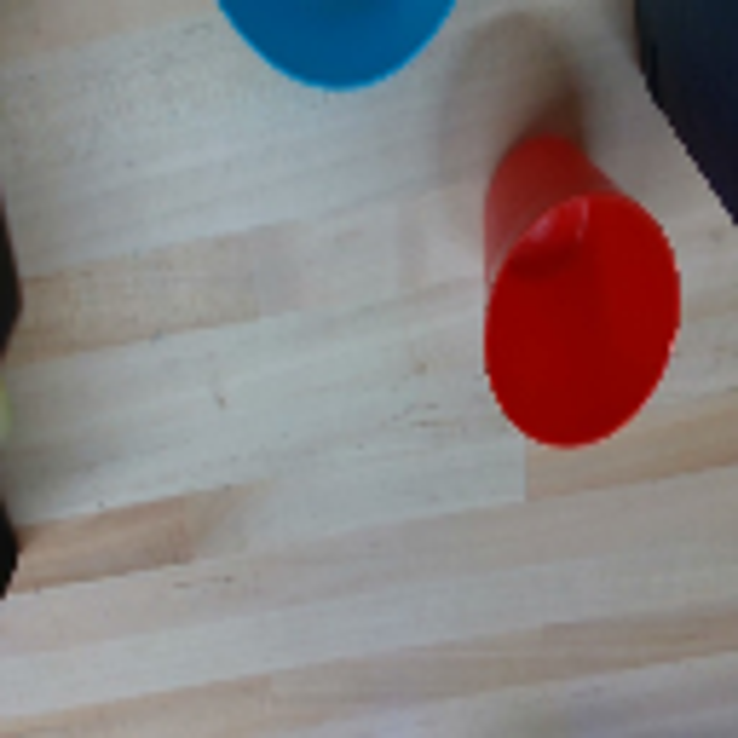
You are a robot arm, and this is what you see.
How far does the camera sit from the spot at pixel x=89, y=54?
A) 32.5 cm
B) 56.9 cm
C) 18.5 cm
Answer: A
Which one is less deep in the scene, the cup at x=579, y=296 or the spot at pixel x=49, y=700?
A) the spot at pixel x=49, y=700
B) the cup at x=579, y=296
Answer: B
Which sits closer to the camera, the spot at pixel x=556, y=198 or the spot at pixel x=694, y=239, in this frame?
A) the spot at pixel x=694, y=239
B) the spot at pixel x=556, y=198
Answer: B
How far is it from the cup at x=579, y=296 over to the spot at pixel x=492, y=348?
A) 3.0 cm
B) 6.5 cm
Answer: B
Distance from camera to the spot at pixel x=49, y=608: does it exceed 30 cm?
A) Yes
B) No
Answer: A
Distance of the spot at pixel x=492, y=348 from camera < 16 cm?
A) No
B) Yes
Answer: A
